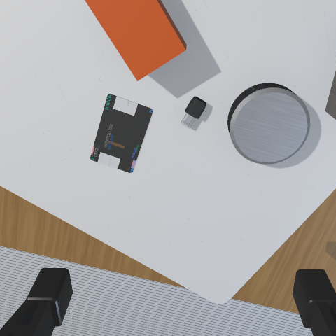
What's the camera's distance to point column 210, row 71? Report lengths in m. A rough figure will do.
0.40 meters
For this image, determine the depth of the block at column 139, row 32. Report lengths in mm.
339 millimeters
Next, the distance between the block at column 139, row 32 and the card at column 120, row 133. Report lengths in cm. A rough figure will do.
13 centimeters
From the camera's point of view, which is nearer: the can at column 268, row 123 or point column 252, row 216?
the can at column 268, row 123
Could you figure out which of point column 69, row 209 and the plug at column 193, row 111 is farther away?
point column 69, row 209
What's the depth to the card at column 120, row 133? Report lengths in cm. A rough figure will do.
43 centimeters
